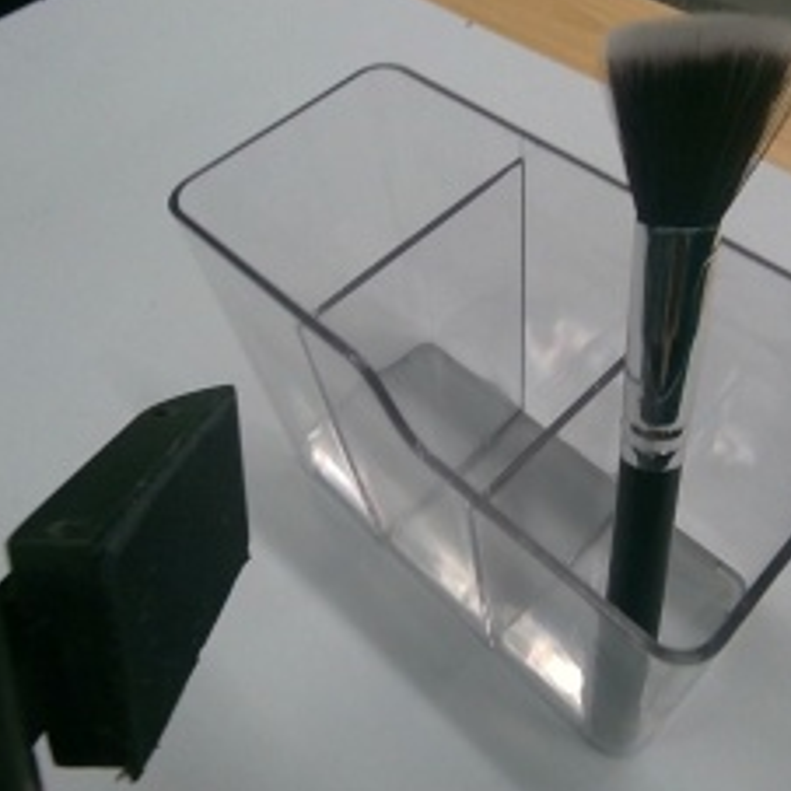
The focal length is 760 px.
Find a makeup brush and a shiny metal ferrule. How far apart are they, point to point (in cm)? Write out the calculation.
Makeup brush: pixel (705, 71), depth ≈ 10.3 cm
Shiny metal ferrule: pixel (673, 250), depth ≈ 12.0 cm
Offset across the image ≈ 2.1 cm
Depth offset = 12.0 − 10.3 = 1.7 cm
Straight-line distance = √(offset across the image² + depth offset²) = √(2.1² + 1.7²) = 2.7 cm
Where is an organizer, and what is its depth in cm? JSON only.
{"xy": [484, 348], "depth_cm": 20.3}
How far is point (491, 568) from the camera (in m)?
0.143
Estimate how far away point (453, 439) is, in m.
0.226
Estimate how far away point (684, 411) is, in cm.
13.7
